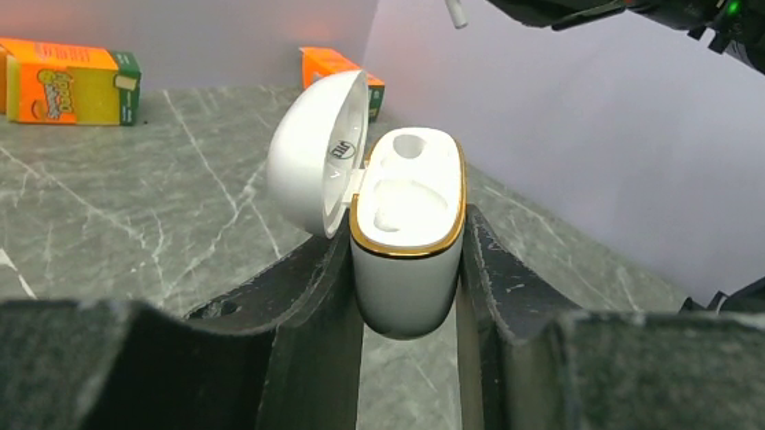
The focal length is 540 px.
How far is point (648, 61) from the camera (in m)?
0.729
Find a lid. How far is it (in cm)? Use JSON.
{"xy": [319, 142], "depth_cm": 10.1}
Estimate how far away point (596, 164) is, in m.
0.793
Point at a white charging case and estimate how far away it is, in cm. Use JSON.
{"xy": [404, 193], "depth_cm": 11.7}
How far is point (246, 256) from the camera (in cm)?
50.3
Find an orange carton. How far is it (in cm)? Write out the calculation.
Position in the image: (62, 84)
Edges: (65, 123), (71, 46)
Apparent size = sqrt((71 - 65)**2 + (123 - 46)**2) = 77 px
Physical size ~ 8.9 cm
Depth = focal length * physical size / apparent size = 540 * 8.9 / 77 = 62.4 cm
